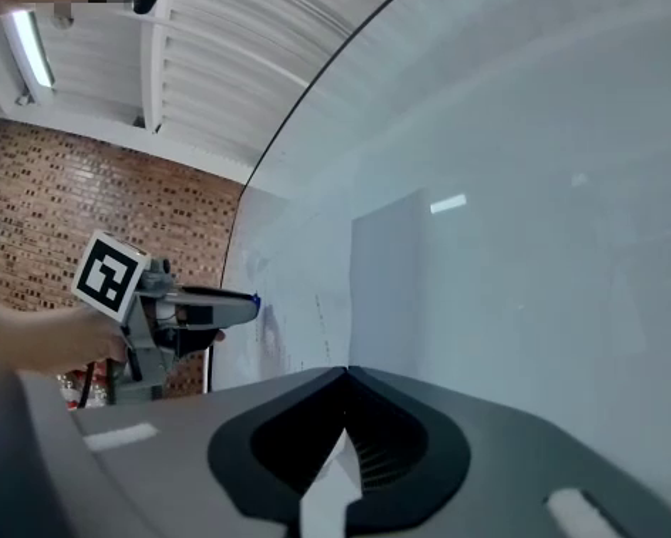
Is point x=495, y=264 at less than 5 inches from the camera?
Answer:
yes
Distance from camera: which is greater, point x=347, y=376 or point x=403, y=410?
Answer:
point x=347, y=376
Tell me how far into the scene point x=211, y=111 sits, measured from the camera. [inches] Round it.
Answer:
58 inches
Between point x=486, y=363 and point x=223, y=198, which is further from where the shot was taken?
Answer:
point x=223, y=198
Need depth of point x=496, y=143 from the camera. [inches] Round it.
Answer:
3 inches
